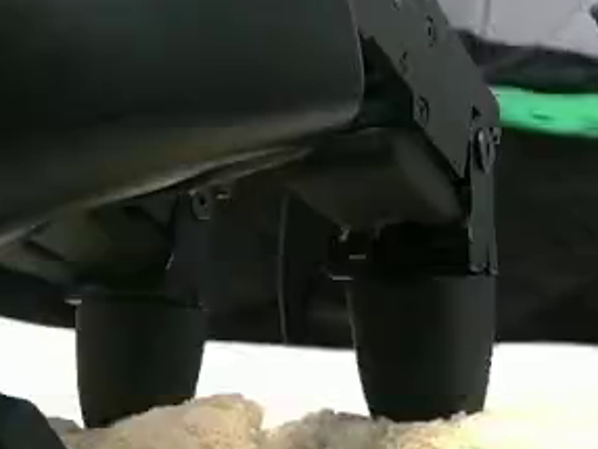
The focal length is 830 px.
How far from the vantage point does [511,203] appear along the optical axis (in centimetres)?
81.7

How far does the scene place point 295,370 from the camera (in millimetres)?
469

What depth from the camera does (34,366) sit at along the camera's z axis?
467mm

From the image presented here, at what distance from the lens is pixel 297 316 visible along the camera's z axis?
2.908ft

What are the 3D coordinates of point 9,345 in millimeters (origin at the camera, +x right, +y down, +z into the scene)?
(-170, 72, 496)

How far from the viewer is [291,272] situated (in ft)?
2.878

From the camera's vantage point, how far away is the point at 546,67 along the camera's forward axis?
107.4 cm

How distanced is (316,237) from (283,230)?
0.035 metres

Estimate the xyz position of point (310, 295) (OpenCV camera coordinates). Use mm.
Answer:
(13, 77, 882)

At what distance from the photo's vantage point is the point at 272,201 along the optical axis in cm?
86.7

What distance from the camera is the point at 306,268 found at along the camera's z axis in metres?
0.875

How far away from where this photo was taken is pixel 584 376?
472mm

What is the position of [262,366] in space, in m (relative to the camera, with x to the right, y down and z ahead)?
(-0.021, 0.083, 0.475)
